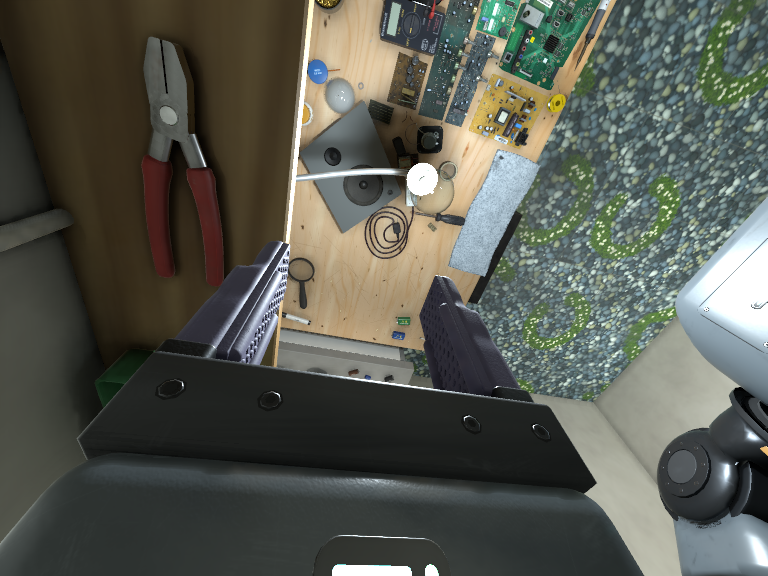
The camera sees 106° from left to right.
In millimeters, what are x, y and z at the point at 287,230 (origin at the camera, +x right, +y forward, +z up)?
(-84, 253, 50)

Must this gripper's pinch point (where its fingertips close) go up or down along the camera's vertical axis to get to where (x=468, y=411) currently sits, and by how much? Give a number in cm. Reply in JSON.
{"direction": "down", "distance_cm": 3.2}

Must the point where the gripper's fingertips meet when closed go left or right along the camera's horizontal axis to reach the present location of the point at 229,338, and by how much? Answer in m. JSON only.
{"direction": "left", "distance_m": 0.030}

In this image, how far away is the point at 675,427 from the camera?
6.354ft

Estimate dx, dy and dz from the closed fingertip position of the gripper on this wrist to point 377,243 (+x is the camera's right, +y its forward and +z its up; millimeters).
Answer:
(-7, 737, 134)

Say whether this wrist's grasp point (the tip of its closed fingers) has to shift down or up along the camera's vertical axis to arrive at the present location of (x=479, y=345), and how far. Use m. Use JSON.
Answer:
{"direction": "down", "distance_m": 0.024}

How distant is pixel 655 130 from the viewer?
1.421 meters

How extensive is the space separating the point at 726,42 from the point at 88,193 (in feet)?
7.321

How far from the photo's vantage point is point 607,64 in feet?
4.178

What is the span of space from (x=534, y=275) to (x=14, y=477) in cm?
203.6

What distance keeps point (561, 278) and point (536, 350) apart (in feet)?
2.037

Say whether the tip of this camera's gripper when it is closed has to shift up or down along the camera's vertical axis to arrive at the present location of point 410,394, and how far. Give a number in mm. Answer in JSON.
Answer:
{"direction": "down", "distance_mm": 28}

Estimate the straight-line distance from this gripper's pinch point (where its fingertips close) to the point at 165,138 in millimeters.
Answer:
175

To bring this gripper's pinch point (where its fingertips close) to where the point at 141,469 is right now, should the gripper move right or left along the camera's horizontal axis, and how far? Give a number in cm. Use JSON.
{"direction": "left", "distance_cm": 2.3}

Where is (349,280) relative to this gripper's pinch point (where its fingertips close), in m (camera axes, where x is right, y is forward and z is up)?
(-0.101, 0.800, 0.022)

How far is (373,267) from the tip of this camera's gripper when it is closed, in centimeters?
78.2

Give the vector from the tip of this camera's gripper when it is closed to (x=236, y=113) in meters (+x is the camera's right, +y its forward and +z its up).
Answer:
(-0.091, 0.050, 0.120)

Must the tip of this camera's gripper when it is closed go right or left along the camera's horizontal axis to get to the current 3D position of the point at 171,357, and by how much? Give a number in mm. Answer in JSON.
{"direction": "left", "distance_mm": 31}

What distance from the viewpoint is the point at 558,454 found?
0.064 meters

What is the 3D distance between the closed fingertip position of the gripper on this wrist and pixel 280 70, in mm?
157
